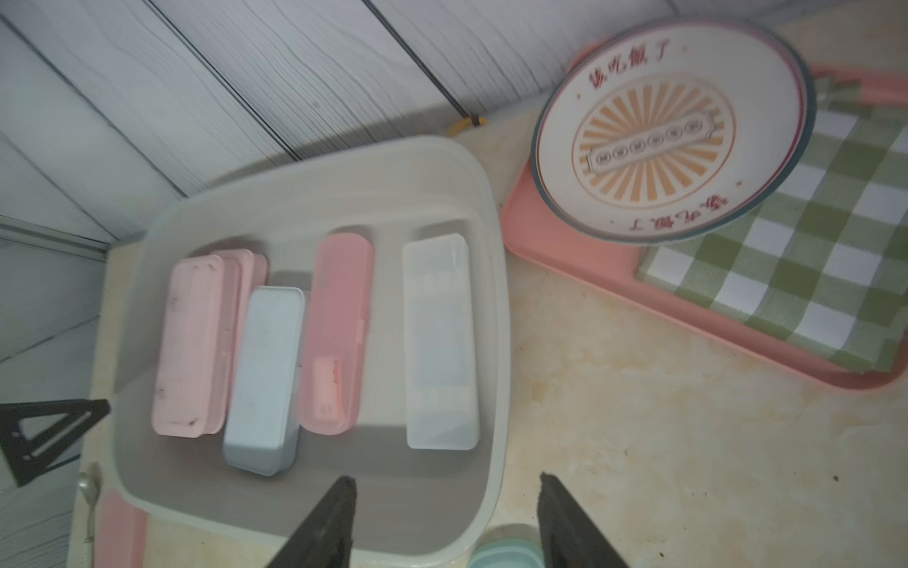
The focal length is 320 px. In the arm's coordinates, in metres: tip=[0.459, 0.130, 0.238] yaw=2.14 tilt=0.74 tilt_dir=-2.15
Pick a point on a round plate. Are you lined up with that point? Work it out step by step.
Round plate: pixel (658, 137)
Going straight down, the gripper lands at: (533, 403)
Error right in the image ≈ 0.124 m
Error up in the image ≈ 0.224 m
Image right, in the arm's axes = (cos(yaw), sin(yaw)) = (cos(2.14), sin(2.14)) = (-0.539, 0.842)
Image up, in the arm's axes = (-sin(yaw), cos(yaw)) = (-0.842, -0.539)
Move = error right × image right + error up × image up = 0.124 × (-0.539, 0.842) + 0.224 × (-0.842, -0.539) = (-0.255, -0.016) m
Goal = tip + move = (0.459, 0.130) + (-0.255, -0.016) = (0.204, 0.114) m
Length of the move = √((-0.255)² + (-0.016)²) = 0.256 m
Lined up (within 0.02 m)? 0.256 ≥ 0.02, so no
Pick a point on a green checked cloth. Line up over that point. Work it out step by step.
Green checked cloth: pixel (812, 256)
Going straight down, the gripper lands at: (533, 403)
Error right in the image ≈ 0.209 m
Error up in the image ≈ 0.107 m
Image right, in the arm's axes = (cos(yaw), sin(yaw)) = (cos(2.14), sin(2.14)) = (-0.539, 0.842)
Image up, in the arm's axes = (-sin(yaw), cos(yaw)) = (-0.842, -0.539)
Move = error right × image right + error up × image up = 0.209 × (-0.539, 0.842) + 0.107 × (-0.842, -0.539) = (-0.203, 0.118) m
Goal = tip + move = (0.459, 0.130) + (-0.203, 0.118) = (0.256, 0.248) m
Length of the move = √((-0.203)² + 0.118²) = 0.235 m
Already lined up (within 0.02 m)? 0.235 ≥ 0.02, so no
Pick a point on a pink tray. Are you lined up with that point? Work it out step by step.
Pink tray: pixel (565, 245)
Going straight down, the gripper lands at: (533, 403)
Error right in the image ≈ 0.039 m
Error up in the image ≈ 0.141 m
Image right, in the arm's axes = (cos(yaw), sin(yaw)) = (cos(2.14), sin(2.14)) = (-0.539, 0.842)
Image up, in the arm's axes = (-sin(yaw), cos(yaw)) = (-0.842, -0.539)
Move = error right × image right + error up × image up = 0.039 × (-0.539, 0.842) + 0.141 × (-0.842, -0.539) = (-0.140, -0.043) m
Goal = tip + move = (0.459, 0.130) + (-0.140, -0.043) = (0.319, 0.087) m
Length of the move = √((-0.140)² + (-0.043)²) = 0.146 m
Lined up (within 0.02 m)? 0.146 ≥ 0.02, so no
